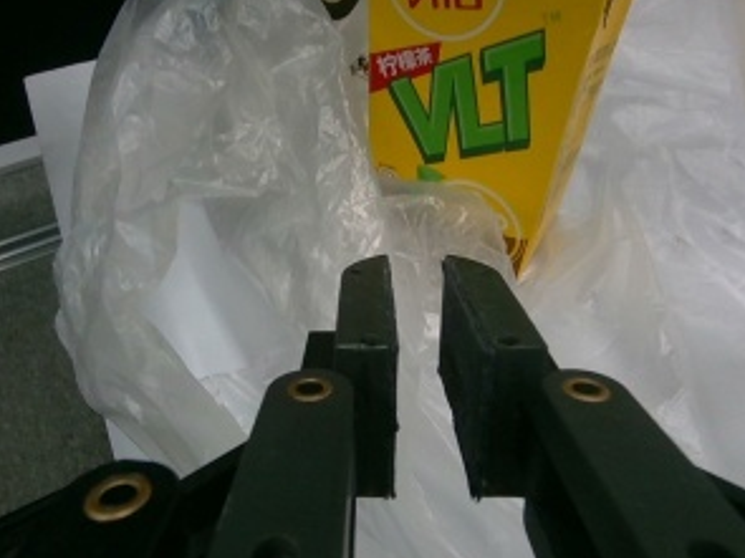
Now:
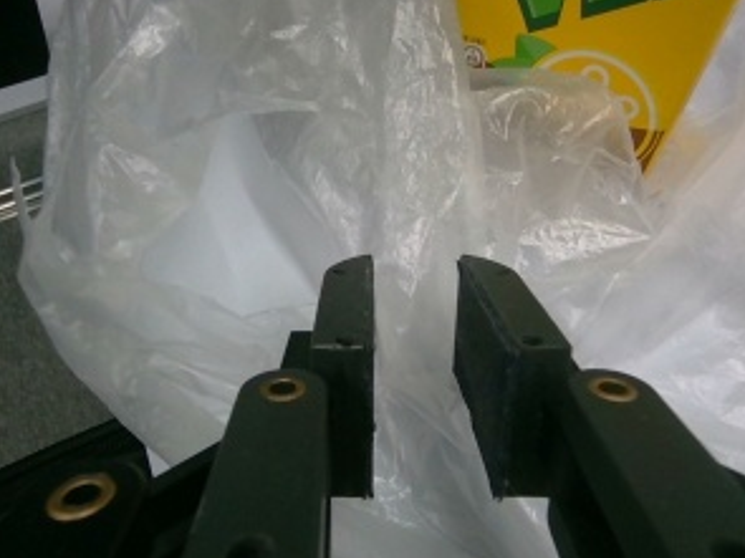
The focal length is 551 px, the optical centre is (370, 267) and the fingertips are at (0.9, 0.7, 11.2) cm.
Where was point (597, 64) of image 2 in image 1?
[475, 190]
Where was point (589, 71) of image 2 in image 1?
[470, 193]
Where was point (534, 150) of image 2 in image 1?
[433, 240]
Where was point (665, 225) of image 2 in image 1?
[533, 308]
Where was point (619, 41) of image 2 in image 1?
[487, 177]
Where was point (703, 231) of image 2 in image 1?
[562, 314]
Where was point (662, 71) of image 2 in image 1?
[520, 200]
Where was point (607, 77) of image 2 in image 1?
[483, 199]
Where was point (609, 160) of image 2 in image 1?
[488, 251]
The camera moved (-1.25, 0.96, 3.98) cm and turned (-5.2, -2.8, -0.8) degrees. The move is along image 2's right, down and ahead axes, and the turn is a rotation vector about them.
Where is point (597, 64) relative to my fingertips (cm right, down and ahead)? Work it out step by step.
Match in image 1: (475, 190)
Lens distortion: small
Corrected for the turn = (475, 190) rotated by (5.2, 2.8, 0.8) degrees = (507, 139)
Shift in x = 507 - 597 = -90 px
Pixels from centre = 507 - 370 = 137 px
Depth = (focal length * move right - pixels from centre * move ahead) / shift = (551 * (-1.25) - 137 * 3.98) / (-90) = (-688.75 - 545.26) / (-90) = -1234.01 / (-90) = 13.7 cm
Right of the camera = (x - centre x) * depth / focal length = (597 - 370) * 13.7 / 551 = 5.6 cm
Down from the camera = (y - centre y) * depth / focal length = (64 - 267) * 13.7 / 551 = -5.0 cm
From the fingertips = (right, down, depth) - fingertips = (5.6, -5.0, 13.7) - (0.9, 0.7, 11.2) = (4.7, -5.7, 2.5) cm
If I closed now, would that point be between the fingertips? no
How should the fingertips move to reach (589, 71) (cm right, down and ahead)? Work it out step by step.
Match in image 1: (470, 193)
Lens distortion: small
Corrected for the turn = (470, 193) rotated by (5.2, 2.8, 0.8) degrees = (501, 142)
Shift in x = 501 - 589 = -88 px
Pixels from centre = 501 - 370 = 131 px
Depth = (focal length * move right - pixels from centre * move ahead) / shift = (551 * (-1.25) - 131 * 3.98) / (-88) = (-688.75 - 521.38) / (-88) = -1210.13 / (-88) = 13.8 cm
Right of the camera = (x - centre x) * depth / focal length = (589 - 370) * 13.8 / 551 = 5.5 cm
Down from the camera = (y - centre y) * depth / focal length = (71 - 267) * 13.8 / 551 = -4.9 cm
From the fingertips = (right, down, depth) - fingertips = (5.5, -4.9, 13.8) - (0.9, 0.7, 11.2) = (4.6, -5.6, 2.6) cm
If I closed now, would that point be between the fingertips? no
